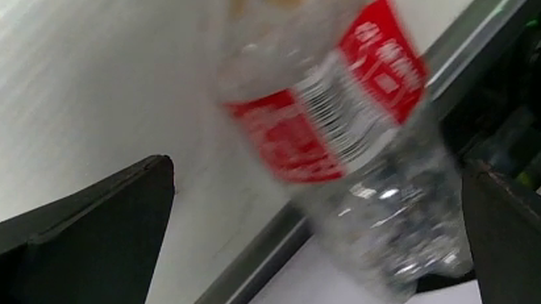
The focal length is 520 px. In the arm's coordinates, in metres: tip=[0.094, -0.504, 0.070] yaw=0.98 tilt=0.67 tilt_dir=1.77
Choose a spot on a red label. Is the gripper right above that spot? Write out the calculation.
Red label: pixel (315, 130)
Spot straight below the gripper: (315, 168)
Offset right in the picture ≈ -0.002 m
Offset up in the picture ≈ 0.014 m
Picture right, in the arm's axes = (cos(yaw), sin(yaw)) = (cos(0.98), sin(0.98)) = (0.557, 0.830)
Picture up, in the arm's axes = (-sin(yaw), cos(yaw)) = (-0.830, 0.557)
Move = offset right * picture right + offset up * picture up = -0.002 * (0.557, 0.830) + 0.014 * (-0.830, 0.557) = (-0.013, 0.006) m
Target = tip + move = (0.094, -0.504) + (-0.013, 0.006) = (0.081, -0.498) m
Distance to move = sqrt((-0.013)^2 + 0.006^2) = 0.014 m
Lined up (within 0.02 m)? 0.014 < 0.02, so yes
